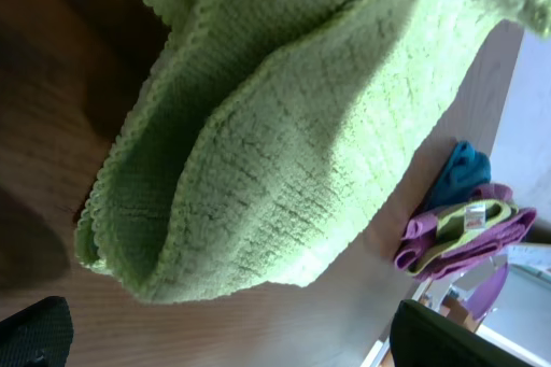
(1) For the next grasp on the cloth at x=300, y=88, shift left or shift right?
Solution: Right.
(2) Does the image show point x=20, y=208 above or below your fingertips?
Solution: Above.
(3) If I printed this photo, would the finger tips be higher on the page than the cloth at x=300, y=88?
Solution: No.
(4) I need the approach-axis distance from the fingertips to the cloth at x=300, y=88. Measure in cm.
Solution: 2.0 cm.
